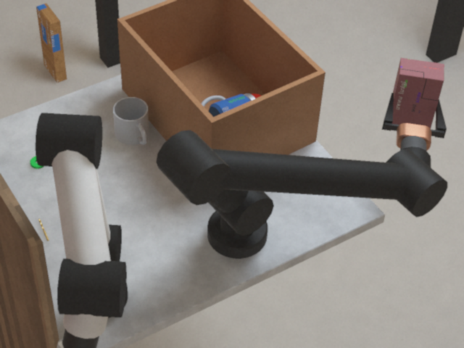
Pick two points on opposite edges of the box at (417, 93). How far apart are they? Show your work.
Physical size ≈ 10.3 cm
Edges: (393, 90), (439, 97)
Size in pixels = √((439 − 393)² + (97 − 90)²) = 47 px
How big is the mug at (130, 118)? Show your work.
Physical size ≈ 11.1 cm
Edges: (130, 97), (130, 144)
Size in pixels = 144 − 97 = 47 px
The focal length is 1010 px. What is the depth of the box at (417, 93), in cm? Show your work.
Distance = focal length × physical size / size in pixels = 1010 × 10.3 / 47 = 221.3 cm
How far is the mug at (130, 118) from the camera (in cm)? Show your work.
Distance = focal length × physical size / size in pixels = 1010 × 11.1 / 47 = 238.5 cm
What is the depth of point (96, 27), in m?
3.921
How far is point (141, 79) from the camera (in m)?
2.361
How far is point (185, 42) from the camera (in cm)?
250.3
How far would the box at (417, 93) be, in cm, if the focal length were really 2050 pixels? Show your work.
Distance = focal length × physical size / size in pixels = 2050 × 10.3 / 47 = 449.3 cm
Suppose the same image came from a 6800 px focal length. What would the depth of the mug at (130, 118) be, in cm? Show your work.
Distance = focal length × physical size / size in pixels = 6800 × 11.1 / 47 = 1606.0 cm
